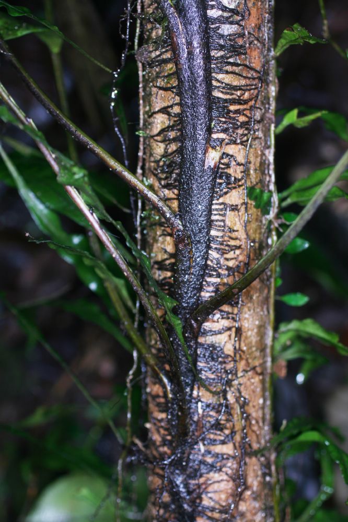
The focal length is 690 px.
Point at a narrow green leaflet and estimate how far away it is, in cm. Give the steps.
Location: (95, 265)
Opposite edges: (31, 239), (134, 305)
Apparent size = √((134 − 31)² + (305 − 239)²) = 122 px
Actual size ≈ 8.0 cm
Distance = focal length × actual size / apparent size = 690 × 8.0 / 122 = 45.2 cm
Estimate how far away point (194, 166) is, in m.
0.393
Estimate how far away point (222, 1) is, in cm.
39.0
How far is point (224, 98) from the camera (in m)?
0.400
